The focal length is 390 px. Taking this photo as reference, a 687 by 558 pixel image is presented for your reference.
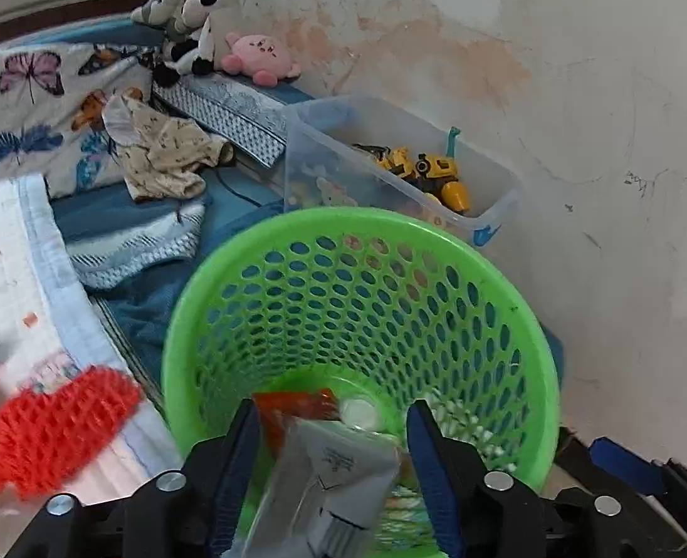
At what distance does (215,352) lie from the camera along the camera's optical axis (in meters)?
0.26

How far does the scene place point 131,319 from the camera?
570 mm

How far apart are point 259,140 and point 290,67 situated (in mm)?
285

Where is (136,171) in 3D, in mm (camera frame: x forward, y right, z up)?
(789, -480, 261)

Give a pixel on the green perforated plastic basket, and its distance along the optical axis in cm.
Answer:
(356, 215), 30.8 cm

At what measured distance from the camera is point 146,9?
0.85 m

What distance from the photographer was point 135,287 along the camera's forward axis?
2.020 ft

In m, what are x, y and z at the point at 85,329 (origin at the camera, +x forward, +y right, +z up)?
(0.225, -0.180, -0.032)

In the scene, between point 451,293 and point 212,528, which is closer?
point 212,528

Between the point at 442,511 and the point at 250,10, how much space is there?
1.27 meters

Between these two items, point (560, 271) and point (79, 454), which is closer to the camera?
point (79, 454)

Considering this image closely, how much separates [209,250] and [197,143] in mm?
336

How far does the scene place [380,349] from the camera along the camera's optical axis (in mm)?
422

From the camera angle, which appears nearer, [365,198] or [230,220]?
[365,198]

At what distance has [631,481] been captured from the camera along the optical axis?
158mm

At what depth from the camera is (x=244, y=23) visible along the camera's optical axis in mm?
923

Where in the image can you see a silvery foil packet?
[331, 487]

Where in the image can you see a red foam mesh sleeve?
(56, 437)

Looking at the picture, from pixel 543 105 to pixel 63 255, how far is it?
2.674 feet

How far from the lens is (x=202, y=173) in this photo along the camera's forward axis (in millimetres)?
895
